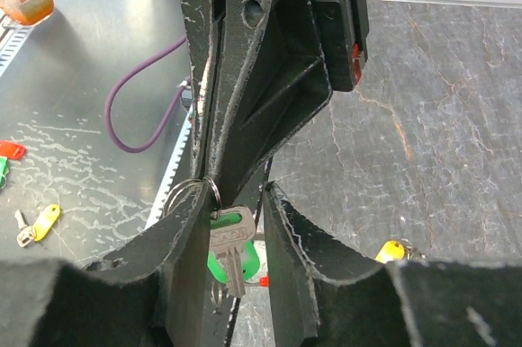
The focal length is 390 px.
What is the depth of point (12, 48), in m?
0.664
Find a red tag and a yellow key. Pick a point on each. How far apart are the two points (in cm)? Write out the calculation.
Red tag: pixel (7, 149), depth ≈ 54.6 cm
Yellow key: pixel (47, 217), depth ≈ 48.3 cm
Offset in the image plane ≈ 12.2 cm
Depth offset = 54.6 − 48.3 = 6.3 cm
Straight-line distance = √(offset in the image plane² + depth offset²) = √(12.2² + 6.3²) = 13.7 cm
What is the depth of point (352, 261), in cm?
7.5
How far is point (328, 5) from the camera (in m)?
0.151
